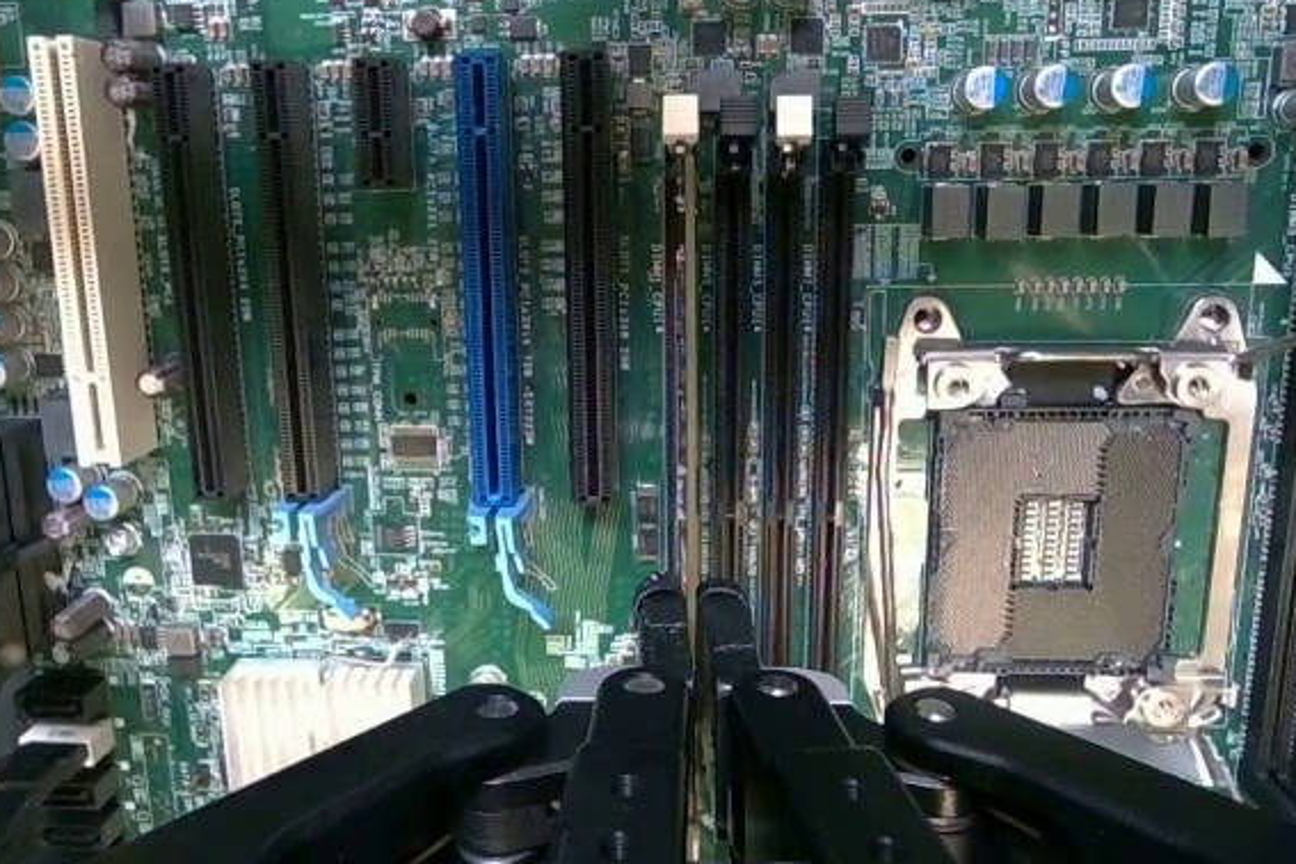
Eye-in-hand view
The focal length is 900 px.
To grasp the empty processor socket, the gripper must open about 4.8cm.
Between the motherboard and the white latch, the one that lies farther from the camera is the motherboard.
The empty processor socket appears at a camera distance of 18.6cm.
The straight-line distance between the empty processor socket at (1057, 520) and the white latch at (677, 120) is 11.4cm.
